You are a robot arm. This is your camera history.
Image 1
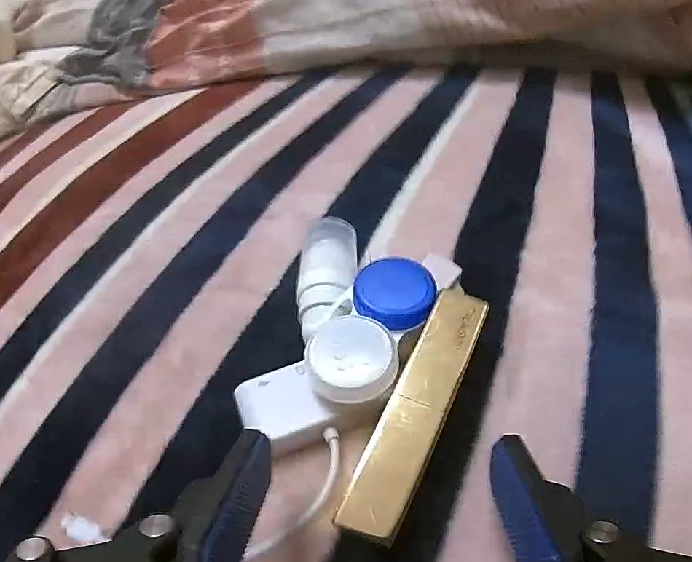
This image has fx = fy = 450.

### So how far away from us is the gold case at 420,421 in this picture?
about 12.9cm

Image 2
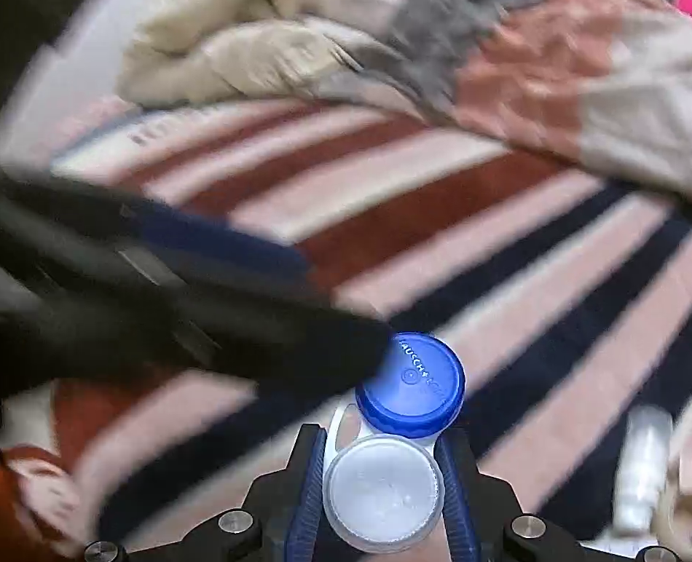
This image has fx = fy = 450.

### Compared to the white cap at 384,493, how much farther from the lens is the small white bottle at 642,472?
about 5.3cm

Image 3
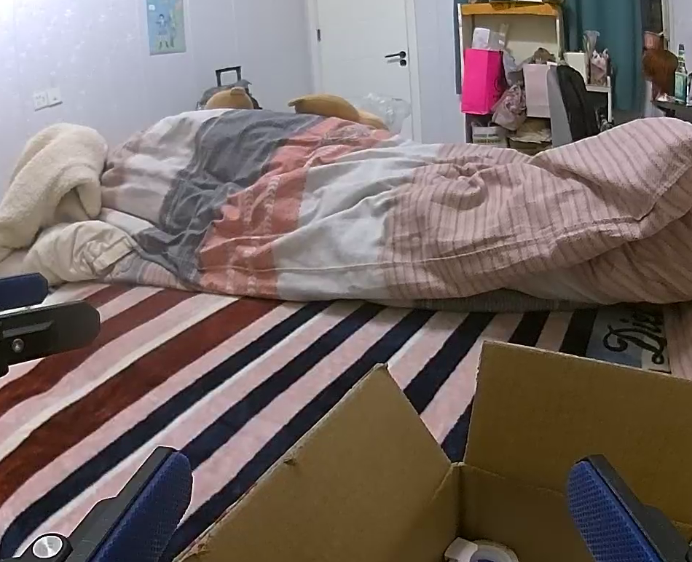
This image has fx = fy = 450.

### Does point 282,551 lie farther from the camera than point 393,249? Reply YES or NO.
NO

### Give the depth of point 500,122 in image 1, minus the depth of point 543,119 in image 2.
-11.1cm

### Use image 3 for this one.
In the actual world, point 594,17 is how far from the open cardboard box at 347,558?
about 291.1cm

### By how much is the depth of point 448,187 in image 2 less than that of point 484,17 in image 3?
200.3cm

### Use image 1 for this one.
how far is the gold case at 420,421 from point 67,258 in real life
about 23.9cm

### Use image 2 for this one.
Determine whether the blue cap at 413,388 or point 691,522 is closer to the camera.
the blue cap at 413,388

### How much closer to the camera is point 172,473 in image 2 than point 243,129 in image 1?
14.5cm

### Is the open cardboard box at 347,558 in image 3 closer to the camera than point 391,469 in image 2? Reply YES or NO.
NO

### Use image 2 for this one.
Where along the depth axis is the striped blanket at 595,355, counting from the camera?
about 22.3cm

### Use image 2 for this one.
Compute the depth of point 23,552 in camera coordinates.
about 15.4cm

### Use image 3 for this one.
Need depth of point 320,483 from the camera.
about 16.4cm

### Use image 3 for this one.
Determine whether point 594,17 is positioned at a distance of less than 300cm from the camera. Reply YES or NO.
YES

